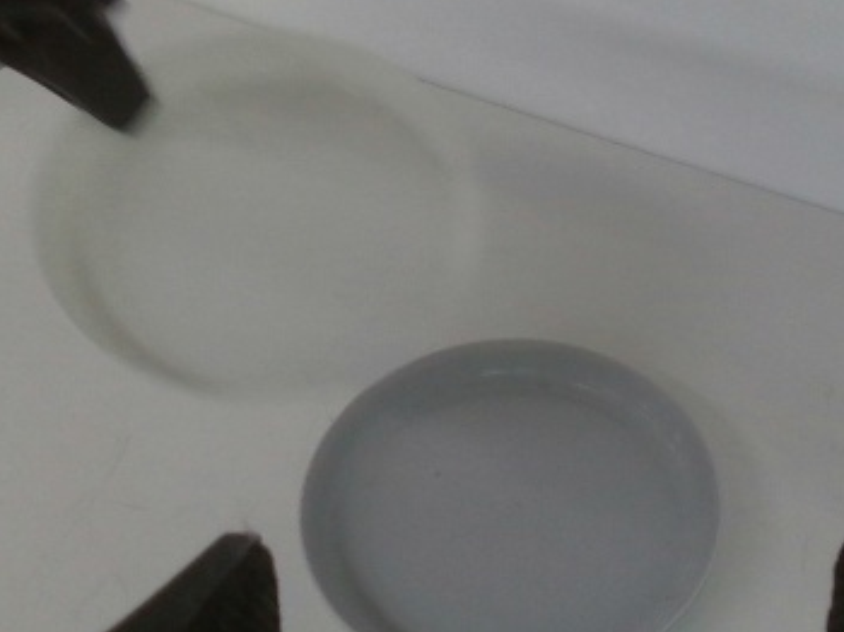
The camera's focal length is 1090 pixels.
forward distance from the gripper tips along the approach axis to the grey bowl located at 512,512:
346 millimetres
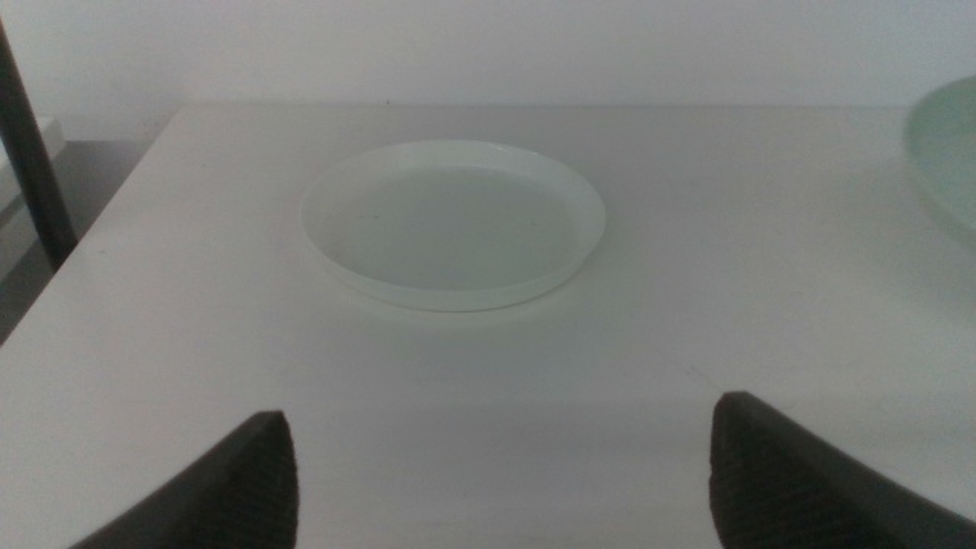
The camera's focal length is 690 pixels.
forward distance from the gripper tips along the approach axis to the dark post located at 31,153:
271 millimetres
